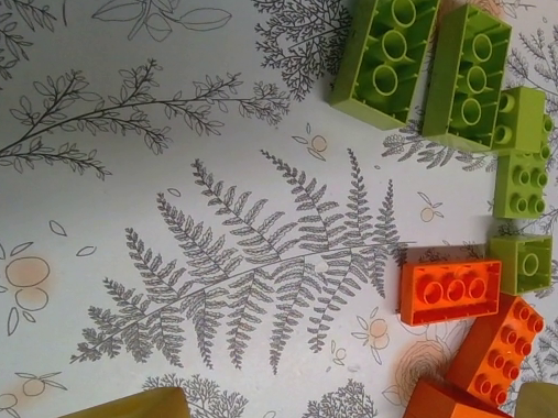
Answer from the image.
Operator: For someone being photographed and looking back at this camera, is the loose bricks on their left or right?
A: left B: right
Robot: A
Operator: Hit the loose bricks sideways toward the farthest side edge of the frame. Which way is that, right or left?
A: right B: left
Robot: B
